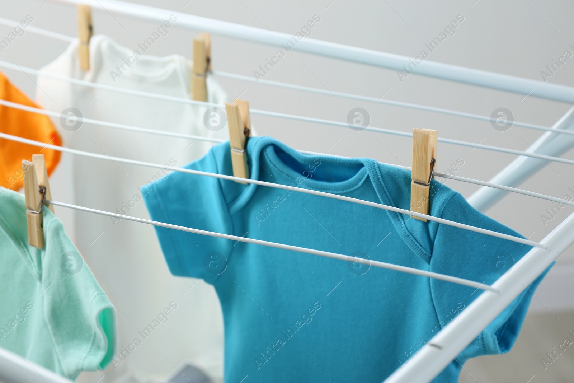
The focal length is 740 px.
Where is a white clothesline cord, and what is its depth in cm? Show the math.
Location: (293, 248)
Edge pixels: (48, 200), (496, 290)
Size in pixels = √((496 - 48)² + (290 - 200)²) = 457 px
Real size ≈ 31.1 cm
Distance from the camera = focal length · real size / size in pixels = 740 · 31.1 / 457 = 50.4 cm
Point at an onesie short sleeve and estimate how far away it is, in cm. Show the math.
Location: (480, 270)
Edge pixels: (457, 193), (497, 353)
Size in pixels = √((497 - 457)² + (353 - 193)²) = 165 px
Real size ≈ 12.5 cm
Distance from the camera = focal length · real size / size in pixels = 740 · 12.5 / 165 = 56.1 cm
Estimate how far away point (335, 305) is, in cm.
62.9
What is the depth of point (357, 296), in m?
0.619
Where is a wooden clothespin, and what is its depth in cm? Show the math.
Location: (36, 197)
Edge pixels: (36, 154), (38, 247)
Size in pixels = √((38 - 36)² + (247 - 154)²) = 93 px
Real size ≈ 7.1 cm
Distance from the camera = focal length · real size / size in pixels = 740 · 7.1 / 93 = 56.5 cm
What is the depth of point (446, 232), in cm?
55.8
